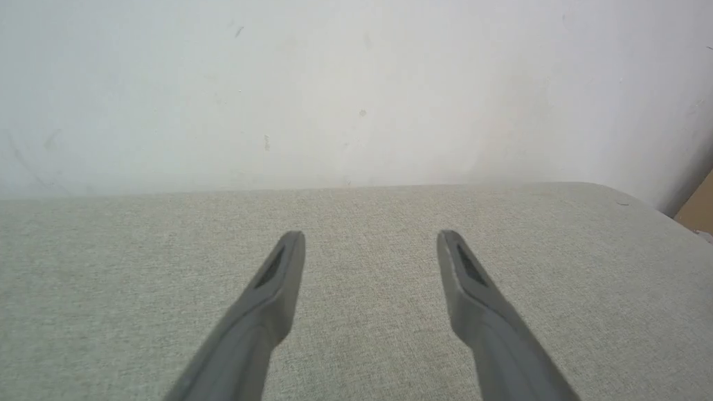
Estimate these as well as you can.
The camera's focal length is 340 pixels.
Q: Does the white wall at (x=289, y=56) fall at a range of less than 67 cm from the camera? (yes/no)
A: Yes
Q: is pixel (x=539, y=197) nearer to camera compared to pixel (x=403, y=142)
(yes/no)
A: Yes
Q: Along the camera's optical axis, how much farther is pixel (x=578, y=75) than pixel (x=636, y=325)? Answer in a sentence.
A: Pixel (x=578, y=75) sits deeper in the scene than pixel (x=636, y=325), by 29.1 cm.
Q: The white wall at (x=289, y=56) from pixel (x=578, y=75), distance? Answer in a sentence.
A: Measured in 3D, the distance from the white wall at (x=289, y=56) to pixel (x=578, y=75) is 46.5 cm.
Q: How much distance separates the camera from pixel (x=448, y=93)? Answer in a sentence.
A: The distance from the camera to pixel (x=448, y=93) comes out to 48.4 cm.
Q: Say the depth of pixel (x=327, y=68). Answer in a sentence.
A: Relative to the camera, pixel (x=327, y=68) sits at a depth of 42.1 cm.
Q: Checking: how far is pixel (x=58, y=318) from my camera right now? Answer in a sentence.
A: The camera is separated from pixel (x=58, y=318) by 19.8 cm.
